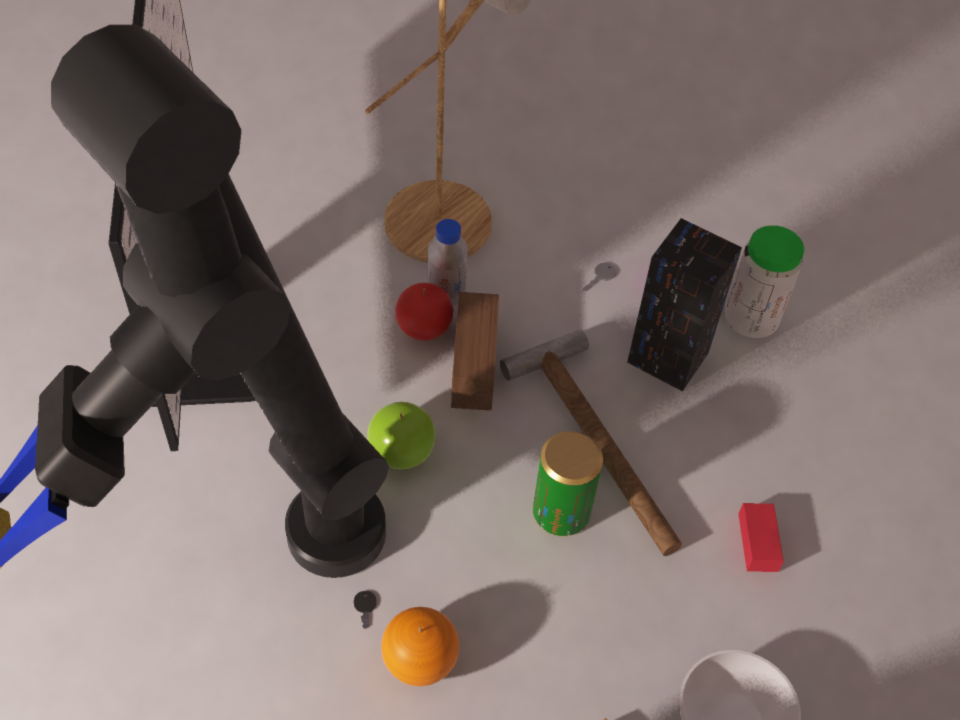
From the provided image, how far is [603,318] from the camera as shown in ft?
5.22

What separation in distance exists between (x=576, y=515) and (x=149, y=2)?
689 millimetres

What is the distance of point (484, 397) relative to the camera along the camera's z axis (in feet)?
4.85

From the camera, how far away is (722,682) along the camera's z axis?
51.14 inches

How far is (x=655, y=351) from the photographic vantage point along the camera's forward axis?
150.2 centimetres

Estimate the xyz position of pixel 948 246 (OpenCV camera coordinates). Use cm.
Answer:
(62.9, -15.2, 168.6)

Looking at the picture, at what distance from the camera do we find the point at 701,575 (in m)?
1.38

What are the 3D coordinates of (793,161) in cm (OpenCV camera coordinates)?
(44.2, -28.0, 176.9)

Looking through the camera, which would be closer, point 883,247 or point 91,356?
point 91,356

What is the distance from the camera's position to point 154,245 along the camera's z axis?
0.83 m

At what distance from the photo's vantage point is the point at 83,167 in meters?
1.71

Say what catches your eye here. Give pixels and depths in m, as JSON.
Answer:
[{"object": "block", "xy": [760, 537], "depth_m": 1.384}, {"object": "bottle", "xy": [448, 259], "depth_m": 1.520}]

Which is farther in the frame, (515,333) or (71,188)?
(71,188)

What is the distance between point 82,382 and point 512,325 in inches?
28.90

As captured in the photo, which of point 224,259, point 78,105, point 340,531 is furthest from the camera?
point 340,531

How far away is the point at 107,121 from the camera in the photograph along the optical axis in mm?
758

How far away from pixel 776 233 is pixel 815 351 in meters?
0.17

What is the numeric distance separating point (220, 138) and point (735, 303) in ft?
2.96
